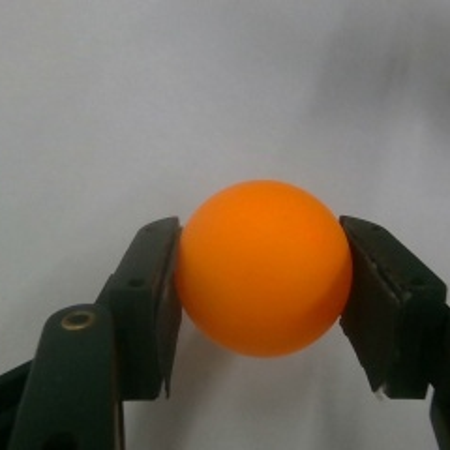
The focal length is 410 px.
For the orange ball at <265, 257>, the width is 3.3 centimeters.
